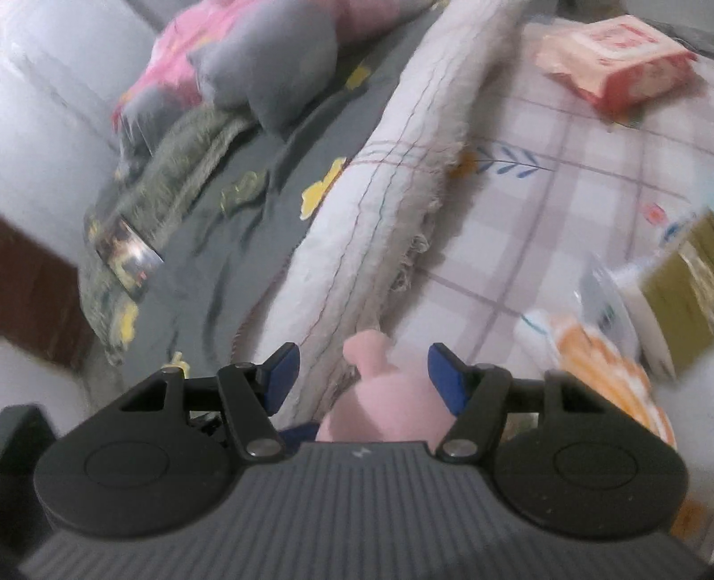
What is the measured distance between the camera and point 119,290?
0.41 metres

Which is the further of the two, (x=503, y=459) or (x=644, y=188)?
(x=644, y=188)

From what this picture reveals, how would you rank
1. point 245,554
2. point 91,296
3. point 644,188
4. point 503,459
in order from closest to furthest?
point 245,554 → point 503,459 → point 644,188 → point 91,296

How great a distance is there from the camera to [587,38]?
21.1cm

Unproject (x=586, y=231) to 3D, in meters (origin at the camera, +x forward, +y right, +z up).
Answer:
(0.202, 0.162, 0.035)

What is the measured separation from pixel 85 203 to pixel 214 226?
2187mm

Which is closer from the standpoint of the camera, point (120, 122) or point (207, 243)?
point (207, 243)

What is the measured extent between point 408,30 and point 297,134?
10.39 inches

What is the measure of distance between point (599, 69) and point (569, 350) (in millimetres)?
254

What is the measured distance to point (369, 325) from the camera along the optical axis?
0.23 meters

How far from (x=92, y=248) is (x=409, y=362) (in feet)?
2.02

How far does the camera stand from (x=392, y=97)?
305 mm

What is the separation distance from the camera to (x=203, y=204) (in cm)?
41.6

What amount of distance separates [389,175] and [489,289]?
0.357ft

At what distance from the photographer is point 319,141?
34.7 centimetres

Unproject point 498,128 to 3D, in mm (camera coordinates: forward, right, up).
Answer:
(277, 128, 144)

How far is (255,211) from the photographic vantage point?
1.115 feet

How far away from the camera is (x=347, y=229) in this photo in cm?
23.4

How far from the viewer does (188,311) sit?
0.972ft

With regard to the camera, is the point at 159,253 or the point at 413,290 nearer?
the point at 413,290

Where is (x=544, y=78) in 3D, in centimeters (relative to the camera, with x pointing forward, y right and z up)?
(27.8, 19.7, 22.1)

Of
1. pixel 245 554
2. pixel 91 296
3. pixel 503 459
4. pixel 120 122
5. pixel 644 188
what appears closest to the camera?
pixel 245 554

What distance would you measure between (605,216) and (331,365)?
22.9cm
